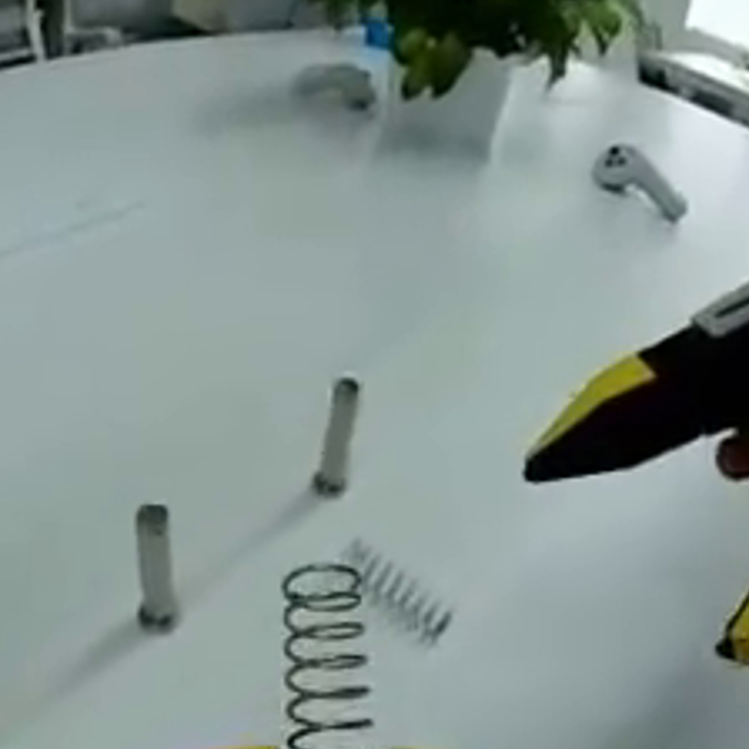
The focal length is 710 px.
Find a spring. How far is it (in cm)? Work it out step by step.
Pixel: (396, 590)
Opposite edges: (344, 552), (444, 631)
Apparent span = sqrt((444 - 344)**2 + (631 - 552)**2) = 127 px
True span ~ 5.4 cm
Depth = focal length * true span / apparent span = 710 * 5.4 / 127 = 30.2 cm
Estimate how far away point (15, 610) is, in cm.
25.0
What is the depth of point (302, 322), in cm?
43.4
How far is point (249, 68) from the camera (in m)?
1.002
